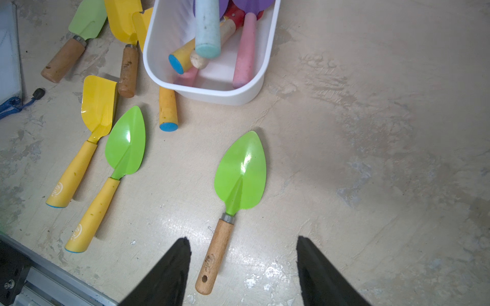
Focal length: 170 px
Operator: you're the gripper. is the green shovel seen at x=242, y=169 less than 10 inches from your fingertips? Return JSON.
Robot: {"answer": true}
